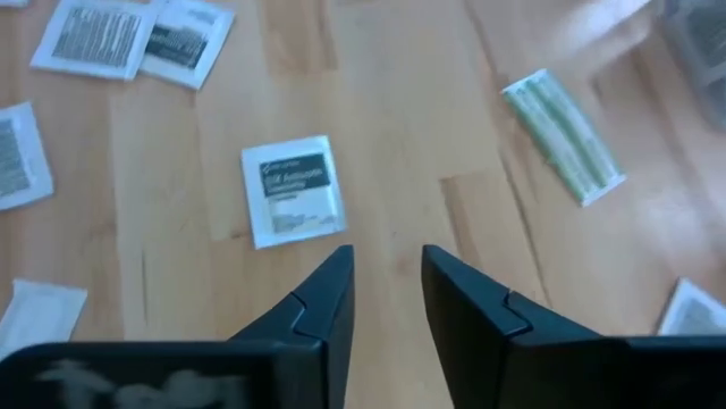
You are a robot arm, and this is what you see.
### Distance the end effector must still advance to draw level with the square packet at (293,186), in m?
0.098

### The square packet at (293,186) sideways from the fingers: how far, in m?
0.048 left

